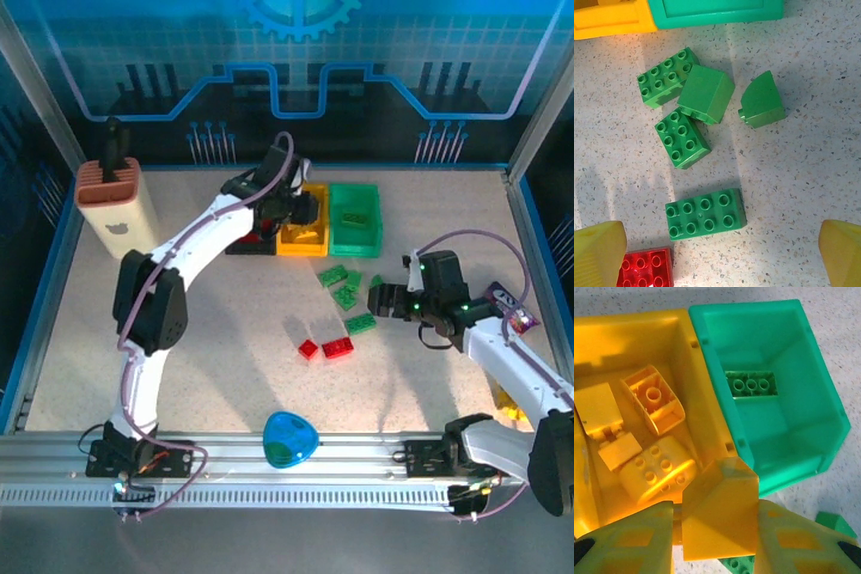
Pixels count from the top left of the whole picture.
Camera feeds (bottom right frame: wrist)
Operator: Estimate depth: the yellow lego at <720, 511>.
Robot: 8.3 cm
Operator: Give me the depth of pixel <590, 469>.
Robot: 19.6 cm
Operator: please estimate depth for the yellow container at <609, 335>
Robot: 18.1 cm
